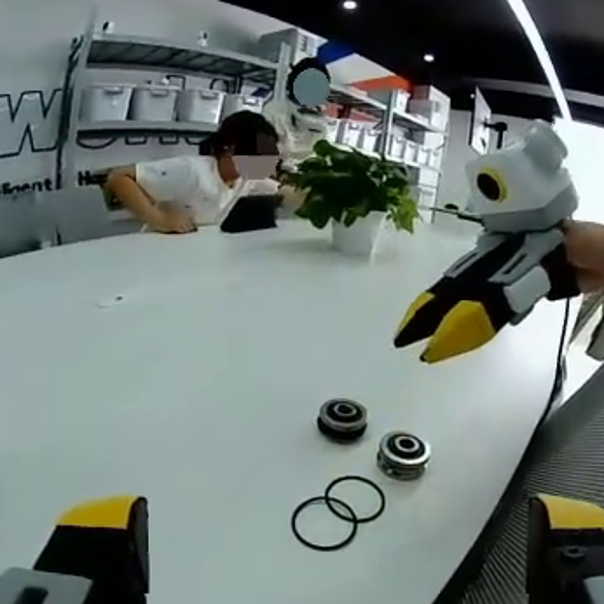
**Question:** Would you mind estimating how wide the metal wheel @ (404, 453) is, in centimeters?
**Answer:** 4.1

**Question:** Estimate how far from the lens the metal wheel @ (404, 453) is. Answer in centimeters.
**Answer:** 27.5

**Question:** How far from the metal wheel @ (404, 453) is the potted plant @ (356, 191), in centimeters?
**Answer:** 77.0

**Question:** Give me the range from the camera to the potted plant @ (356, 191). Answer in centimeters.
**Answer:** 89.5

